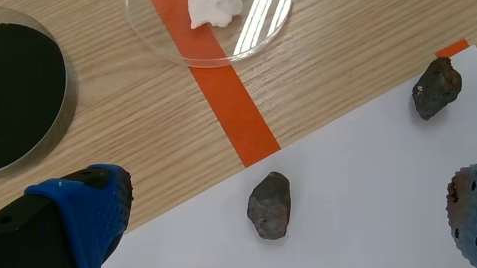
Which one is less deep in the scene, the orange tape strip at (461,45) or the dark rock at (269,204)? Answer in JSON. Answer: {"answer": "dark rock"}
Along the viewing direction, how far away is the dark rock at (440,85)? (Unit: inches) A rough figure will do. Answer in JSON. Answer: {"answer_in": 7}
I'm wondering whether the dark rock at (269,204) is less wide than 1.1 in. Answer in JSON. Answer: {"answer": true}
